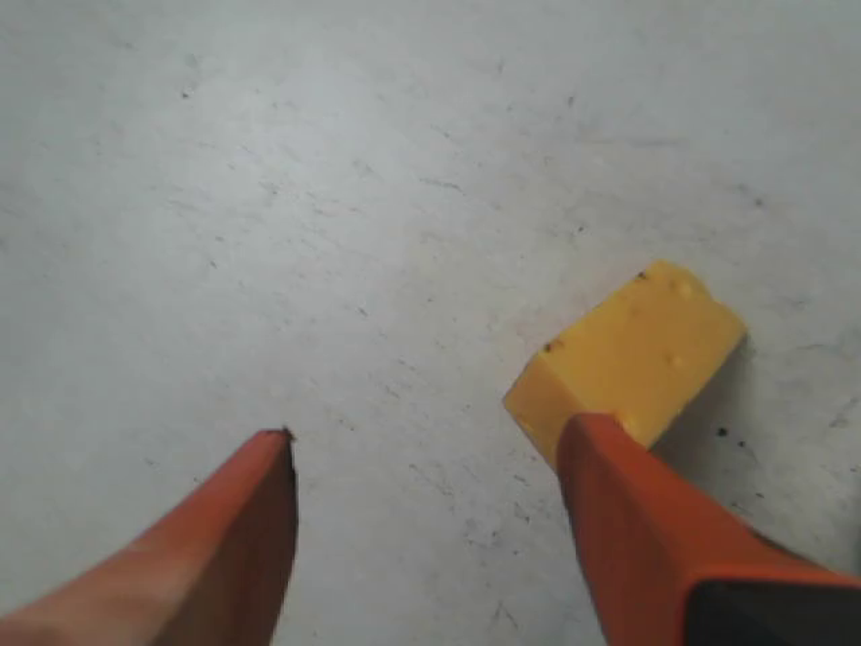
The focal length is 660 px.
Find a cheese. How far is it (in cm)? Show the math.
Position in the image: (632, 350)
Opposite edges: (575, 321), (673, 419)
Span in the image = sqrt((673 - 575)^2 + (419 - 321)^2) = 139 px
True span ≈ 3.3 cm
Depth = focal length * true span / span in the image = 660 * 3.3 / 139 = 15.7 cm
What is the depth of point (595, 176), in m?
0.21
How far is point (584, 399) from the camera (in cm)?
16.0
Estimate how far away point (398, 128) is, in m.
0.23
